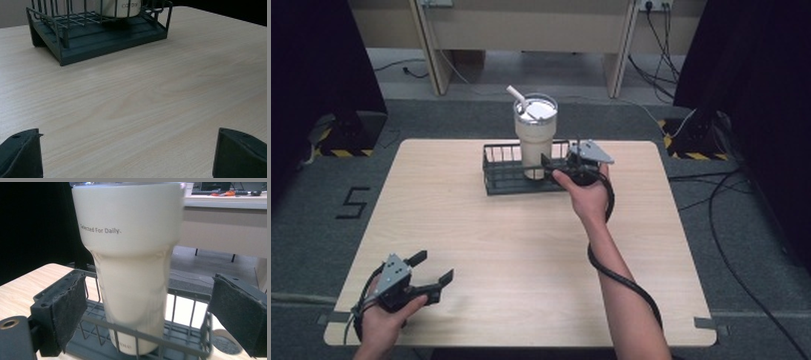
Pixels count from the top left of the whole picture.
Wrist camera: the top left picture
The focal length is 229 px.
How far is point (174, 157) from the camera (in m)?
0.20
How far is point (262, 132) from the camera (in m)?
0.23
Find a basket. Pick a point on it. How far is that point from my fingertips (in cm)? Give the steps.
Where the fingertips would meet: at (129, 139), depth: about 11.4 cm
Basket: at (98, 26), depth: about 38.7 cm
Forward = object depth - fingertip depth = 38.7 - 11.4 = 27.3 cm
Right of the fingertips: about -3.0 cm
Down from the fingertips: about -17.3 cm
Distance = sqrt(forward^2 + right^2 + down^2) = sqrt(27.3^2 + (-3.0)^2 + (-17.3)^2) = 32.5 cm
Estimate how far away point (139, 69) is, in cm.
33.0
